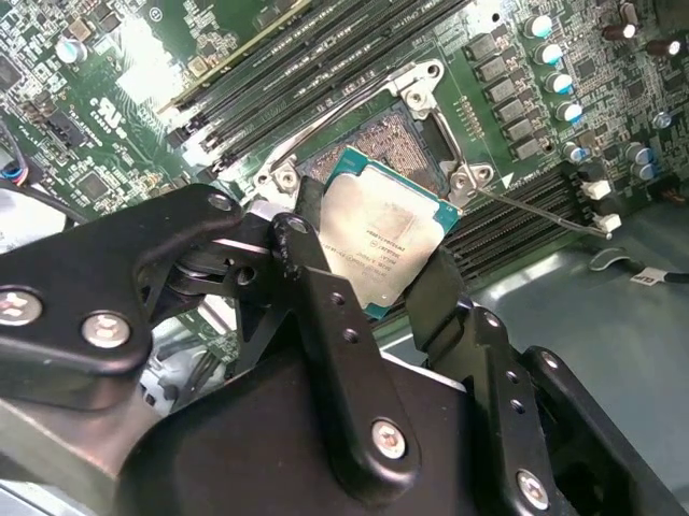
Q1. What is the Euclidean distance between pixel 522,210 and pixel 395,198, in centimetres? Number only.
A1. 11.3

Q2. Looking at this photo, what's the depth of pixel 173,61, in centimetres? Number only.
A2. 18.8

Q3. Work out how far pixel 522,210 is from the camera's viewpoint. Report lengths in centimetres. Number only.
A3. 22.1

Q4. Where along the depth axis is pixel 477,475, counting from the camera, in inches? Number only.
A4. 2.8

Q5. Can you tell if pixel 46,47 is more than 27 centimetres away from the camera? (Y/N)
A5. N

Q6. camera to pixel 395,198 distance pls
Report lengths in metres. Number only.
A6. 0.138

